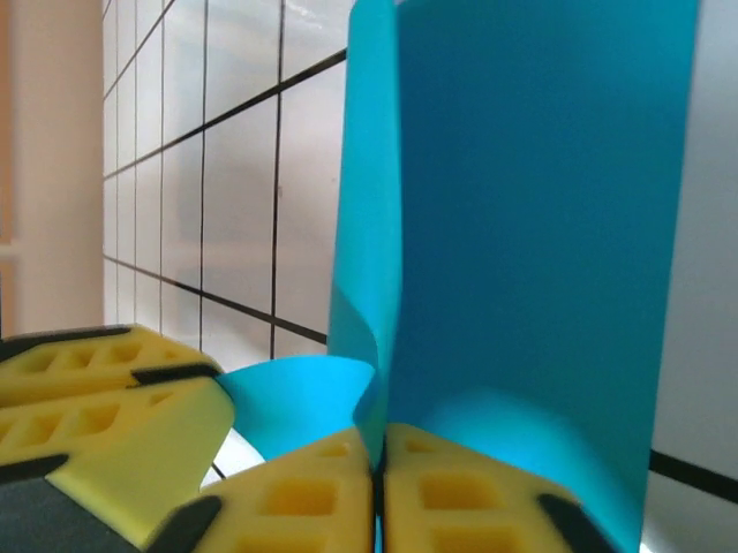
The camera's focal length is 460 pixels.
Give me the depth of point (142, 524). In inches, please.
4.0
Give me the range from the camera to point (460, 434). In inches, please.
4.6
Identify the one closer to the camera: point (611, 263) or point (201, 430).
point (611, 263)
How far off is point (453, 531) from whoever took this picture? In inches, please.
2.3
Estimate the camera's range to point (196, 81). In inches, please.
11.1
